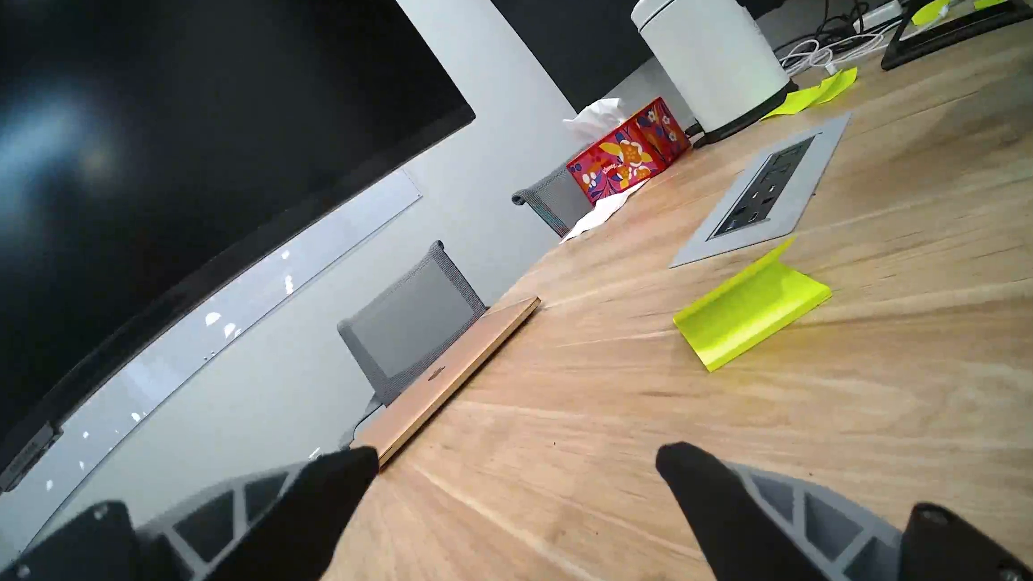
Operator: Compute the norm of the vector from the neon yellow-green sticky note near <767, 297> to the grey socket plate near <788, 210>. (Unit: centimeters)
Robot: 13.3 cm.
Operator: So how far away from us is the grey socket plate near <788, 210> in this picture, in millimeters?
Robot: 329 mm.
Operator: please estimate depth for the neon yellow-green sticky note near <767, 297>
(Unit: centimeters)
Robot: 24.6 cm.
